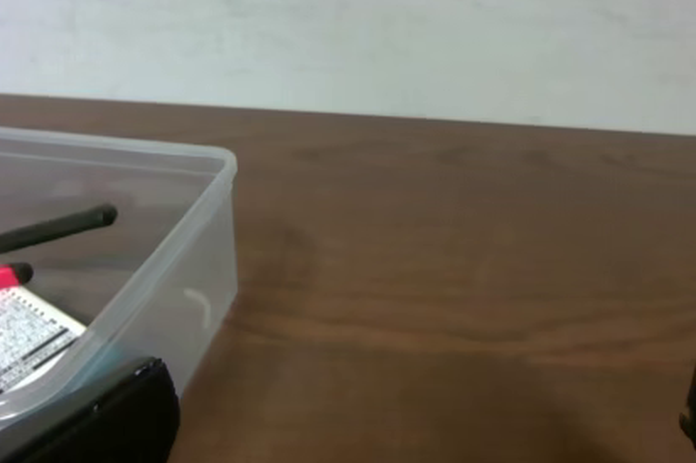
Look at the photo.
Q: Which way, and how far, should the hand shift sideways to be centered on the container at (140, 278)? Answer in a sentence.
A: I need to move sideways to line up with the container, and the move is 11.6 cm left.
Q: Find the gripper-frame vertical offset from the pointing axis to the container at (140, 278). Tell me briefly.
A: Go 5.0 cm down.
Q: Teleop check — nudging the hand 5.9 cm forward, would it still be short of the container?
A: yes
